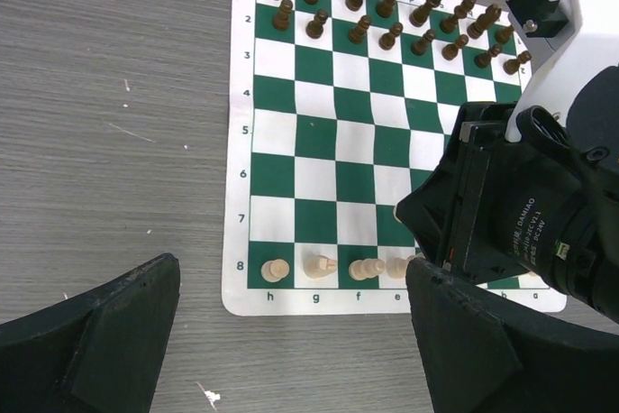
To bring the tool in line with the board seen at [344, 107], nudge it right.
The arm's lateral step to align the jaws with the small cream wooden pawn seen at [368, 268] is 6 centimeters to the right.
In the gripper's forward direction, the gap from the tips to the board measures 22 centimeters.
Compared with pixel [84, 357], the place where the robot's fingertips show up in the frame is higher.
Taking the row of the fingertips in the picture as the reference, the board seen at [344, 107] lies above it.
